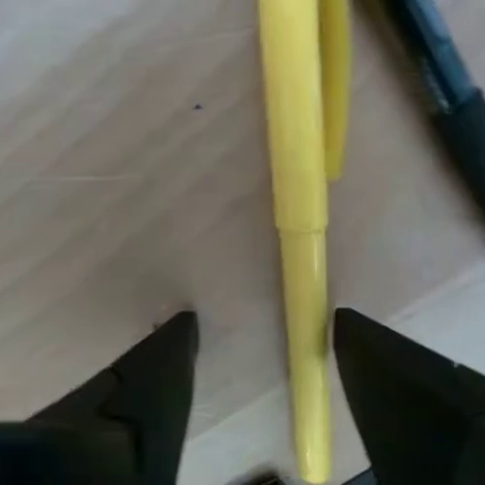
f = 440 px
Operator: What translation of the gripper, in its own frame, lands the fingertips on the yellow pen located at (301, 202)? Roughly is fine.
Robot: It's 5 millimeters to the right, 36 millimeters up and 19 millimeters back.
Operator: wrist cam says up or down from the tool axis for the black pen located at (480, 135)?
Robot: I'd say up.
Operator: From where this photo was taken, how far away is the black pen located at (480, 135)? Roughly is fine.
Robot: The black pen located at (480, 135) sits about 79 millimeters away.
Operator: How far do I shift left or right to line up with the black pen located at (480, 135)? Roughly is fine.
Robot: I'd say 38 millimeters to the right.
